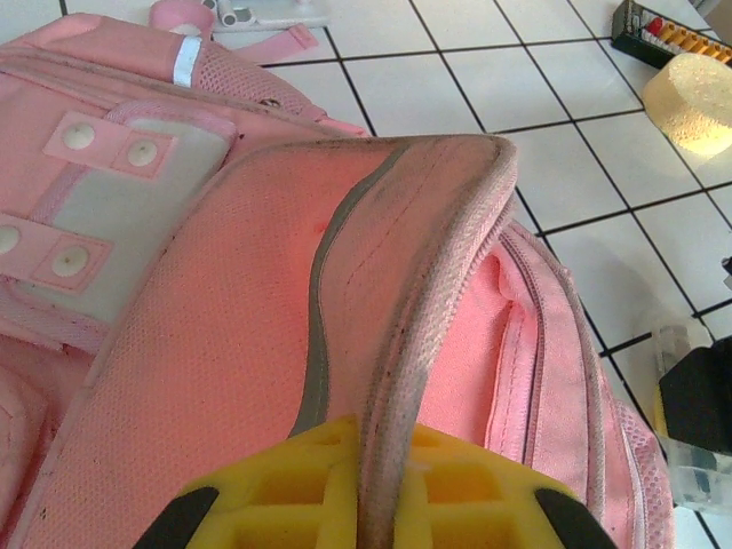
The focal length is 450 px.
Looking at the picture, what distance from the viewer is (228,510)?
0.057 metres

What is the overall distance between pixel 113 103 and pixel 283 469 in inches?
9.37

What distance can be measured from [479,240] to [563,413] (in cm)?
12.2

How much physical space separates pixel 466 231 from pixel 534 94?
1.341ft

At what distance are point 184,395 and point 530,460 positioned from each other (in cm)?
12.4

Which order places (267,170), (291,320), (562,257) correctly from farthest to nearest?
(562,257) > (267,170) > (291,320)

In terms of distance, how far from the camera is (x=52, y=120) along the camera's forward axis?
0.741 ft

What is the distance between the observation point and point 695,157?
0.442 metres

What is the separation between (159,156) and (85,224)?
0.048m

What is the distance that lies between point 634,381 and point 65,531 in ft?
1.105

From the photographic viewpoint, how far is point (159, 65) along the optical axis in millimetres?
250

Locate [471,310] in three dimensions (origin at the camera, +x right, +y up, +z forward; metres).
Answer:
(0.045, -0.014, 0.188)

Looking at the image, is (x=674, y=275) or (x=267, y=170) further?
(x=674, y=275)

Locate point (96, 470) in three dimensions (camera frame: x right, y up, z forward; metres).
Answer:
(-0.082, -0.059, 0.137)

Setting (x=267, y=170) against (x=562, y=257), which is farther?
(x=562, y=257)

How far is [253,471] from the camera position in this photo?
0.064m

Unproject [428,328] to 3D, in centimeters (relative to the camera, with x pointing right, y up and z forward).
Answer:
(1.0, -0.8, 7.1)

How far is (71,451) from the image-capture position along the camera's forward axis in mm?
141

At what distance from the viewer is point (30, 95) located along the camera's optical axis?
0.229m

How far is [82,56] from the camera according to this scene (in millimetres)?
249

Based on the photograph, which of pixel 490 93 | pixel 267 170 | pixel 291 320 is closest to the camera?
pixel 291 320

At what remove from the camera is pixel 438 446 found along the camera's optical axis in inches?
2.80

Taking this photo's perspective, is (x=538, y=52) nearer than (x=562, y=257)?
No
